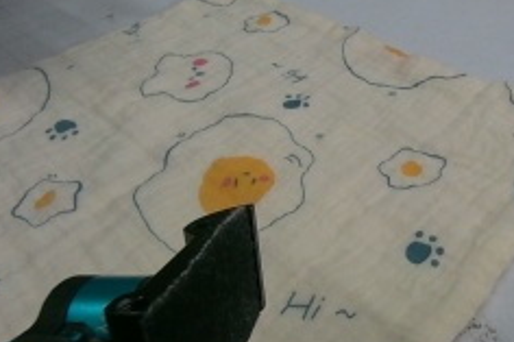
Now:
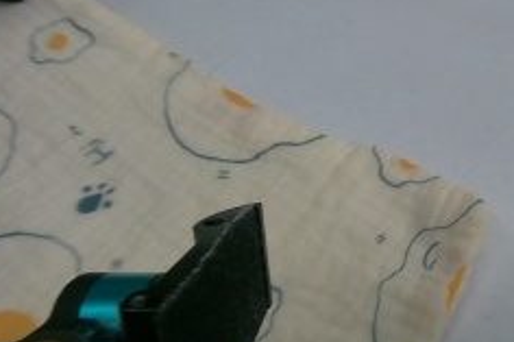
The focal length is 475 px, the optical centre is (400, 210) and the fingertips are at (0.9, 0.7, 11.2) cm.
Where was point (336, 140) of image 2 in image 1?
[474, 78]
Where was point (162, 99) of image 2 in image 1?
[340, 51]
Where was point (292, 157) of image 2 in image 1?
[444, 86]
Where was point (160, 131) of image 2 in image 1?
[340, 68]
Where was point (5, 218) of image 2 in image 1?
[233, 107]
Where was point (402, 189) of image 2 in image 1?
out of view
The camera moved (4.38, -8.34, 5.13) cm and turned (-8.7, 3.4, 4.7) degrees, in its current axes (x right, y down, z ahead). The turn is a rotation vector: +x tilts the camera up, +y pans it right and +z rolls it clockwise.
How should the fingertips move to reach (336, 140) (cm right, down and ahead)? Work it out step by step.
Match in image 1: (474, 78)
Lens distortion: small
Corrected for the turn = (474, 78) rotated by (8.7, -3.4, -4.7) degrees = (434, -7)
Shift in y = -7 - 140 = -147 px
Pixels from centre = -7 - 210 = -217 px
Depth = (focal length * move down - pixels from centre * move ahead) / shift = (475 * (-8.34) - (-217) * 5.13) / (-147) = (-3961.5 - (-1113.21)) / (-147) = -2848.29 / (-147) = 19.4 cm
Right of the camera = (x - centre x) * depth / focal length = (336 - 400) * 19.4 / 475 = -2.6 cm
Down from the camera = (y - centre y) * depth / focal length = (140 - 210) * 19.4 / 475 = -2.9 cm
From the fingertips = (right, down, depth) - fingertips = (-2.6, -2.9, 19.4) - (0.9, 0.7, 11.2) = (-3.5, -3.6, 8.2) cm
Is that point where the fingertips would close? no
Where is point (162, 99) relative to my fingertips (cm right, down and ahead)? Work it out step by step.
Match in image 1: (340, 51)
Lens distortion: small
Corrected for the turn = (340, 51) rotated by (8.7, -3.4, -4.7) degrees = (289, -29)
Shift in y = -29 - 99 = -128 px
Pixels from centre = -29 - 210 = -239 px
Depth = (focal length * move down - pixels from centre * move ahead) / shift = (475 * (-8.34) - (-239) * 5.13) / (-128) = (-3961.5 - (-1226.07)) / (-128) = -2735.43 / (-128) = 21.4 cm
Right of the camera = (x - centre x) * depth / focal length = (162 - 400) * 21.4 / 475 = -10.7 cm
Down from the camera = (y - centre y) * depth / focal length = (99 - 210) * 21.4 / 475 = -5.0 cm
From the fingertips = (right, down, depth) - fingertips = (-10.7, -5.0, 21.4) - (0.9, 0.7, 11.2) = (-11.6, -5.7, 10.2) cm
Is that point where the fingertips would close? no
